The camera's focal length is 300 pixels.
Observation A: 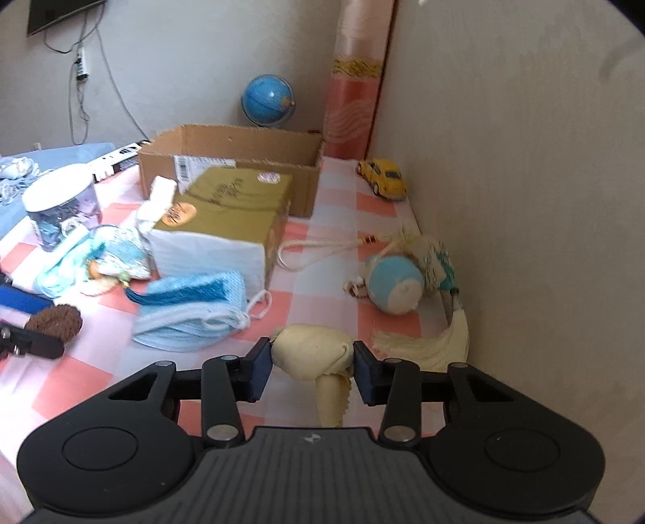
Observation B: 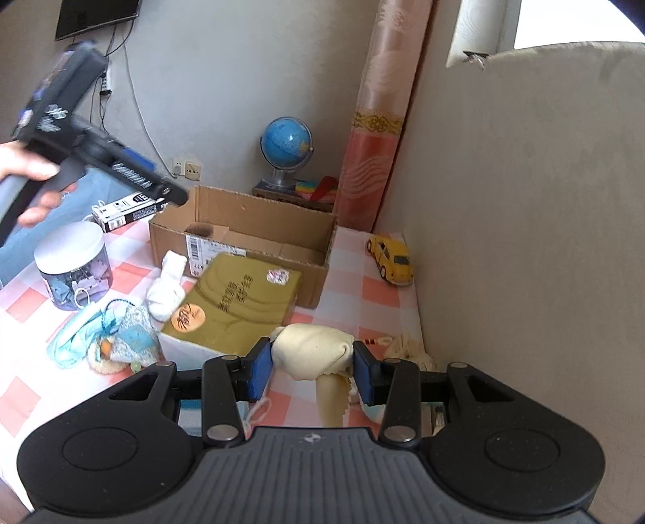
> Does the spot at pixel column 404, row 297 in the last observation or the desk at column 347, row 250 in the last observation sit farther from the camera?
the desk at column 347, row 250 in the last observation
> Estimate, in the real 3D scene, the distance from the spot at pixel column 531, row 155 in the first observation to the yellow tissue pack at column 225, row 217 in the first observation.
23.2 centimeters
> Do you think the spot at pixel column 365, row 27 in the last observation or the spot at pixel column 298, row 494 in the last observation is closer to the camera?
the spot at pixel column 298, row 494 in the last observation
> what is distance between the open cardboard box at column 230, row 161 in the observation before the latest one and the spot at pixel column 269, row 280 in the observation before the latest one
14.4 centimeters
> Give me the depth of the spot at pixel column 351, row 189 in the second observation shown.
89.0 centimeters
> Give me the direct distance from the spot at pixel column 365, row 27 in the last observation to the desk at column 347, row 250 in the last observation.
106.8 centimeters
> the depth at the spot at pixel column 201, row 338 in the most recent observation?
22.0 centimeters
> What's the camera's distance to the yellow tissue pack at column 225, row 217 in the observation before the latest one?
21.8 centimeters
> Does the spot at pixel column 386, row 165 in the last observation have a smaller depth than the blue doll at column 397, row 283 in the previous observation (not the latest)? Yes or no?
no
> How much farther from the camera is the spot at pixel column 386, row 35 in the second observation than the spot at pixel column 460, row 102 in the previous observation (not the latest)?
34.0 centimeters
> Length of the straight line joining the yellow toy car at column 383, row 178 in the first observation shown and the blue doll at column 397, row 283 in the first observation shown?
24.6 centimeters
